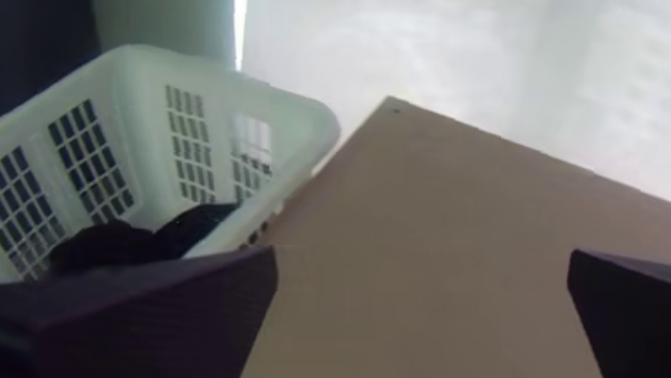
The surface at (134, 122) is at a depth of 71.0 cm.
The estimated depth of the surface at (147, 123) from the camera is 71.1 cm.
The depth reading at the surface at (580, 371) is 34.5 cm.
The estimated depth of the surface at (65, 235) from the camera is 67.2 cm.
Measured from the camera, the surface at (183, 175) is 73.6 cm away.
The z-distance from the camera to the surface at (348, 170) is 50.8 cm.
